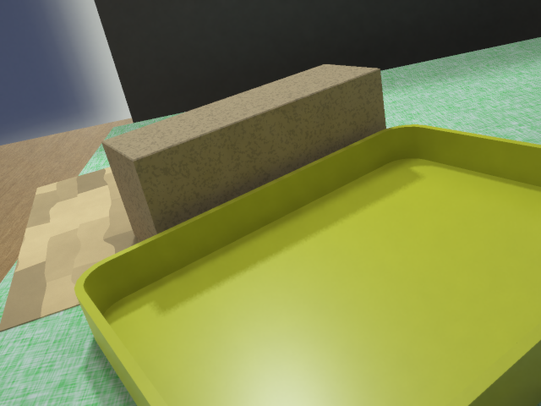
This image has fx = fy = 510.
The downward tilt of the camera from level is 25°.
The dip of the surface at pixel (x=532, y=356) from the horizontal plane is 90°.
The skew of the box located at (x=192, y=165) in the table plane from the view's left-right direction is 34°.
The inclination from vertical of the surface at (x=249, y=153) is 0°.
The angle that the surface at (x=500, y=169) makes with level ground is 90°.
